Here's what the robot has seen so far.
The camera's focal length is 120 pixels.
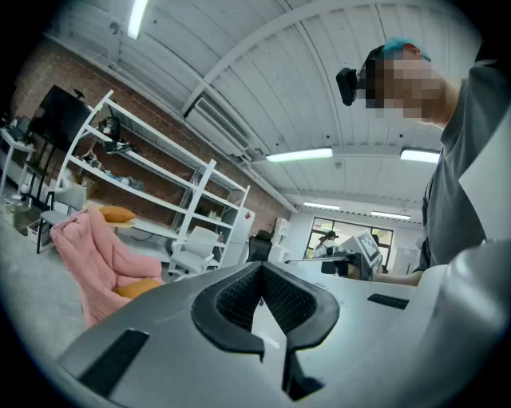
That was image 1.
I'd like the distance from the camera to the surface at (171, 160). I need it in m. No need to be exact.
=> 2.0
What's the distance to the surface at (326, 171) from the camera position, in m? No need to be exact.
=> 2.6
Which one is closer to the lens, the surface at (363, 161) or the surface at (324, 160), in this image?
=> surface at (363, 161)
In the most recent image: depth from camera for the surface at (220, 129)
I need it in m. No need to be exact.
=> 2.1
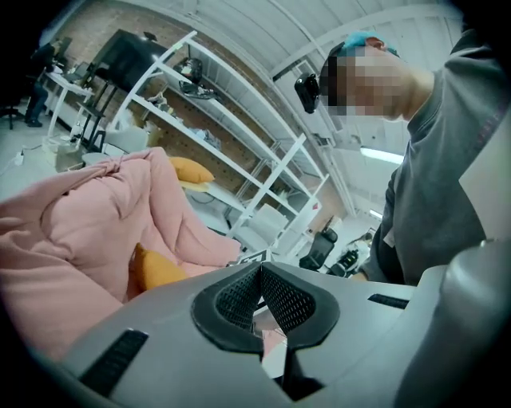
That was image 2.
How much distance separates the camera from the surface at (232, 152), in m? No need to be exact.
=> 1.9
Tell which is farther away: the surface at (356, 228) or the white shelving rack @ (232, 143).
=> surface at (356, 228)
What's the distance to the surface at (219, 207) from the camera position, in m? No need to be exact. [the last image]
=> 2.1
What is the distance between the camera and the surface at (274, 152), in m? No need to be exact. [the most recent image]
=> 2.1
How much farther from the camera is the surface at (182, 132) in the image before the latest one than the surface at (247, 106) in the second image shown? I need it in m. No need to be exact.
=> 0.5
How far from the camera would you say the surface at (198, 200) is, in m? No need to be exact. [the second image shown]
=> 2.0
